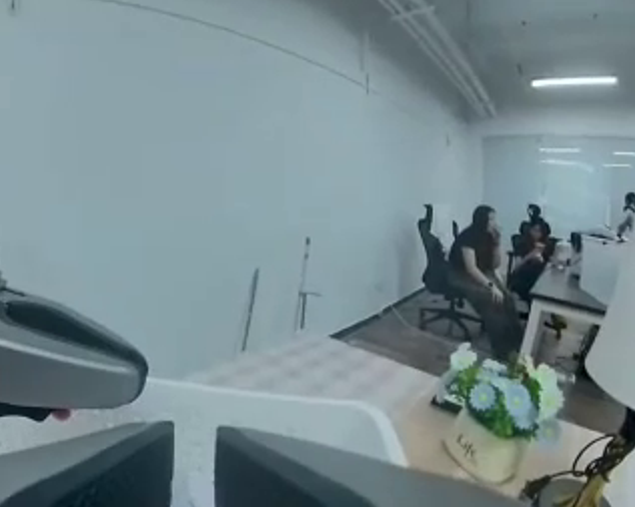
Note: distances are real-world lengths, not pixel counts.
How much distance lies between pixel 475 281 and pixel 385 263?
32.60 inches

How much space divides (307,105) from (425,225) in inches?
67.88

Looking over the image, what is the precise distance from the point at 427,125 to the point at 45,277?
13.607 feet

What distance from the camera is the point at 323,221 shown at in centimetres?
220.5

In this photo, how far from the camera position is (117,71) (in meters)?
1.003

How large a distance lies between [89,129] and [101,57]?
0.341 m

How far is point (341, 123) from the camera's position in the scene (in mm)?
2308

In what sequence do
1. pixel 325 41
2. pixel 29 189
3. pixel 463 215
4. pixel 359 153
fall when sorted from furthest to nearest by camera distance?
1. pixel 463 215
2. pixel 359 153
3. pixel 325 41
4. pixel 29 189

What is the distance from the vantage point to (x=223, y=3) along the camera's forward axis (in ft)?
4.606

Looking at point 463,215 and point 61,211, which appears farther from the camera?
point 463,215

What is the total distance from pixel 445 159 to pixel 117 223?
14.479 feet

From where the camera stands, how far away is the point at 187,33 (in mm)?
1253

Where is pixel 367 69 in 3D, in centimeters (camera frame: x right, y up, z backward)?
(52.6, 160.3, -260.5)

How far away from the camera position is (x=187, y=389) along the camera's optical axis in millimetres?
231

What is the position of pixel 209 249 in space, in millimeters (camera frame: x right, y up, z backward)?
(-538, 24, -1469)

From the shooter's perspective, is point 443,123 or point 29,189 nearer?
point 29,189

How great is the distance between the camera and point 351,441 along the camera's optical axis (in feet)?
0.751

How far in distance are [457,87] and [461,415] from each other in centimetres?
464.3

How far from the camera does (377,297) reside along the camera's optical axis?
3031 millimetres

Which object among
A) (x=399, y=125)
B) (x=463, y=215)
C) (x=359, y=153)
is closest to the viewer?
(x=359, y=153)

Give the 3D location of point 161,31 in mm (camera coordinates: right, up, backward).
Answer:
(-648, 1096, -1142)

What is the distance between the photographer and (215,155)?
57.12 inches

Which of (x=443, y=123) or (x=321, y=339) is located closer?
(x=321, y=339)
